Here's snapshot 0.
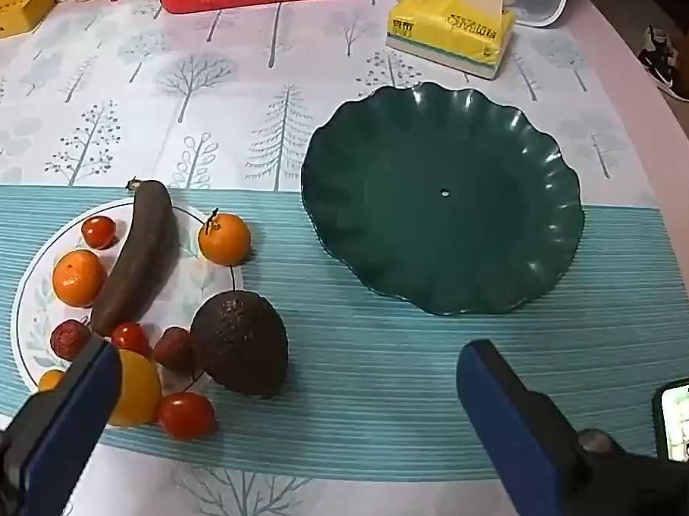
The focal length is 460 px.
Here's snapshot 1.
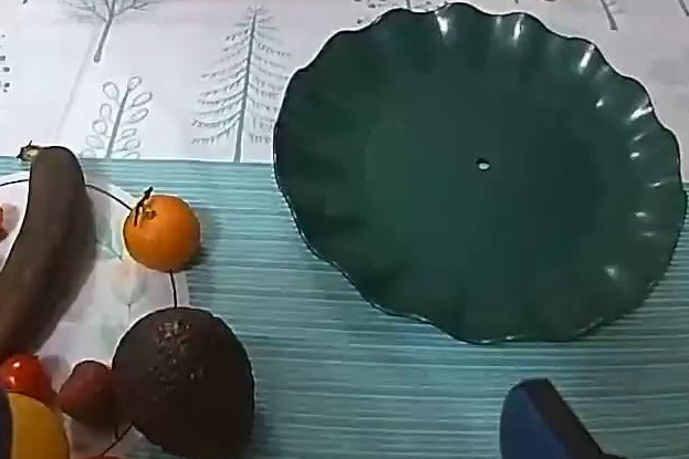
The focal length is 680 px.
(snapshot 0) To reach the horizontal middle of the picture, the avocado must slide right.
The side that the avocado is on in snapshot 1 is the left.
